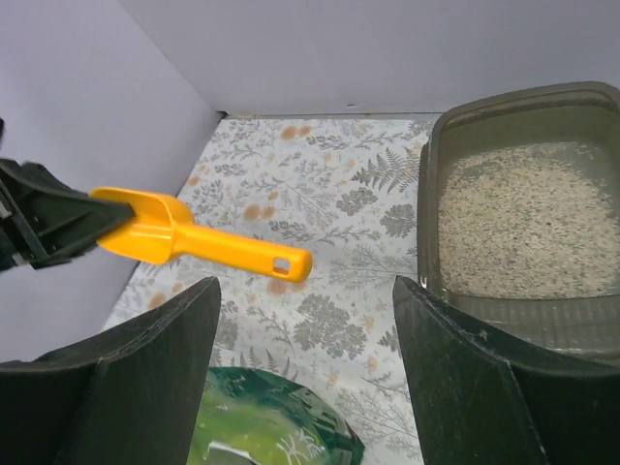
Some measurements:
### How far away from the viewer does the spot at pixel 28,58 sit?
Roughly 66.5cm.

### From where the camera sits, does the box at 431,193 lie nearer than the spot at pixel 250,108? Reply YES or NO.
YES

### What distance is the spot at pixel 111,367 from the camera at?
Roughly 6.9cm.

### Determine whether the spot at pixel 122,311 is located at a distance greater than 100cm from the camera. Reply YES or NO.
NO

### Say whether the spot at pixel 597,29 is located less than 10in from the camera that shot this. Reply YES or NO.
NO

